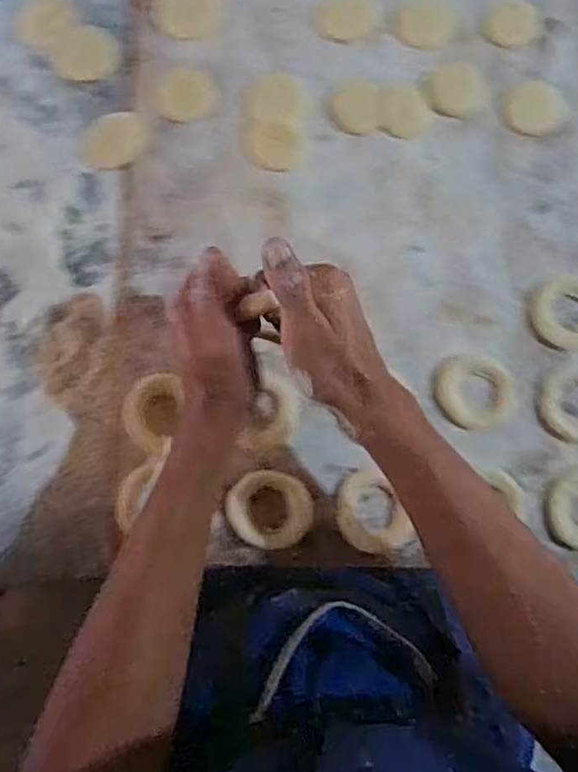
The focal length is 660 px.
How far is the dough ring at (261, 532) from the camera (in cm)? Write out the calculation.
Endpoints: (224, 510), (314, 510)
Physical span ≈ 7.1 cm
Span in pixels = 314 − 224 = 90 px
Distance from the camera = focal length × physical span / span in pixels = 660 × 7.1 / 90 = 52.1 cm
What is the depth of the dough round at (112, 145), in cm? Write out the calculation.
Endpoints: (85, 141), (146, 141)
Physical span ≈ 5.2 cm
Span in pixels = 146 − 85 = 61 px
Distance from the camera = focal length × physical span / span in pixels = 660 × 5.2 / 61 = 56.3 cm
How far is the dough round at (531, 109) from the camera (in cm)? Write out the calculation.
Endpoints: (501, 109), (570, 109)
Physical span ≈ 6.1 cm
Span in pixels = 570 − 501 = 69 px
Distance from the camera = focal length × physical span / span in pixels = 660 × 6.1 / 69 = 58.3 cm
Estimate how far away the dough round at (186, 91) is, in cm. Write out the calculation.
Endpoints: (156, 94), (216, 94)
Physical span ≈ 5.3 cm
Span in pixels = 216 − 156 = 60 px
Distance from the camera = focal length × physical span / span in pixels = 660 × 5.3 / 60 = 58.3 cm
